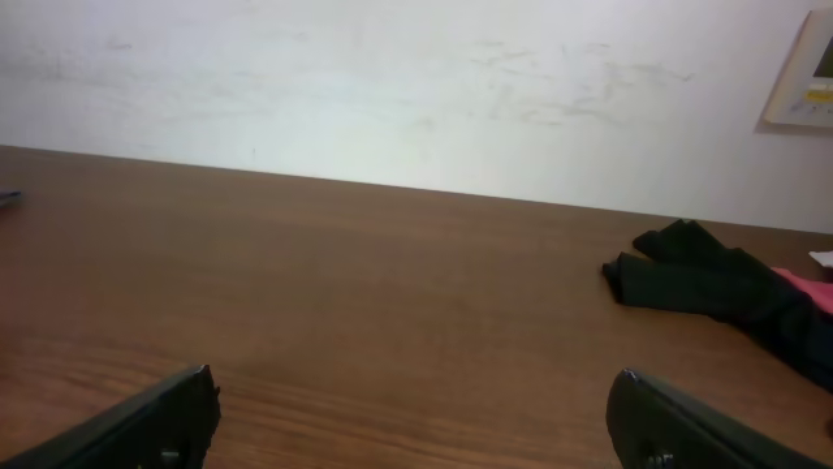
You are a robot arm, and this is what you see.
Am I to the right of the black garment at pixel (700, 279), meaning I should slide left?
No
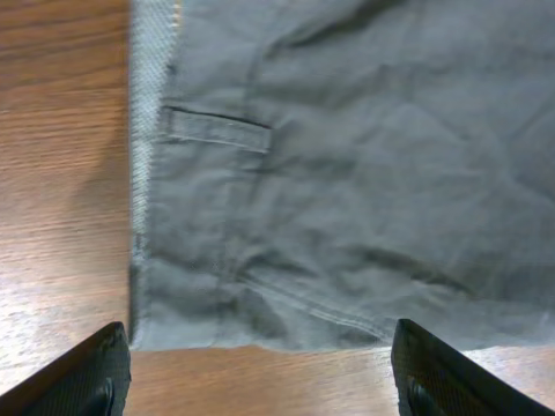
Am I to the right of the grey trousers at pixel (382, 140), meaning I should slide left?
No
